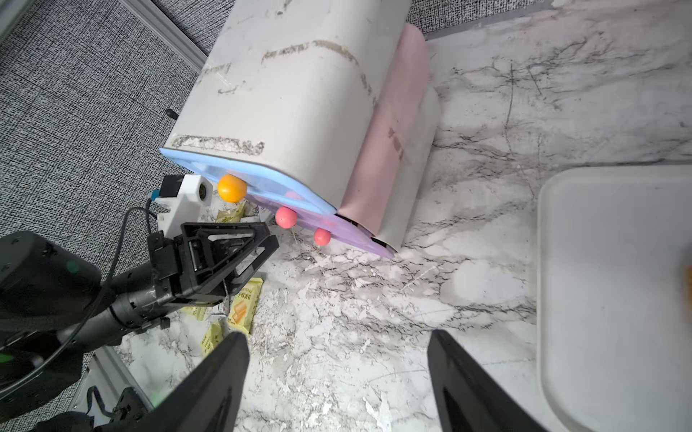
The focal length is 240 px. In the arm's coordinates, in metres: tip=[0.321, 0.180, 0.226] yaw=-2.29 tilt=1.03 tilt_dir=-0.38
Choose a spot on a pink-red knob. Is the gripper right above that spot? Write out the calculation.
Pink-red knob: at (287, 216)
Going straight down, the gripper lands at: (433, 347)
Gap right in the image ≈ -0.107 m
Gap up in the image ≈ 0.113 m
Image right, in the arm's axes = (cos(yaw), sin(yaw)) = (cos(-2.29), sin(-2.29)) = (-0.659, -0.752)
Image up, in the arm's axes = (-sin(yaw), cos(yaw)) = (0.752, -0.659)
Move = gap right × image right + gap up × image up = -0.107 × (-0.659, -0.752) + 0.113 × (0.752, -0.659) = (0.155, 0.006) m
Goal = tip + move = (0.321, 0.180) + (0.155, 0.006) = (0.476, 0.186) m
Length of the move = √(0.155² + 0.006²) = 0.155 m
Lined up (within 0.02 m)? 0.155 ≥ 0.02, so no
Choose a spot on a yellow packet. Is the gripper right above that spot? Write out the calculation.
Yellow packet: at (243, 306)
Going straight down, the gripper lands at: (433, 347)
Gap right in the image ≈ -0.286 m
Gap up in the image ≈ 0.051 m
Image right, in the arm's axes = (cos(yaw), sin(yaw)) = (cos(-2.29), sin(-2.29)) = (-0.659, -0.752)
Image up, in the arm's axes = (-sin(yaw), cos(yaw)) = (0.752, -0.659)
Move = gap right × image right + gap up × image up = -0.286 × (-0.659, -0.752) + 0.051 × (0.752, -0.659) = (0.227, 0.181) m
Goal = tip + move = (0.321, 0.180) + (0.227, 0.181) = (0.548, 0.361) m
Length of the move = √(0.227² + 0.181²) = 0.290 m
Lined up (within 0.02 m)? 0.290 ≥ 0.02, so no
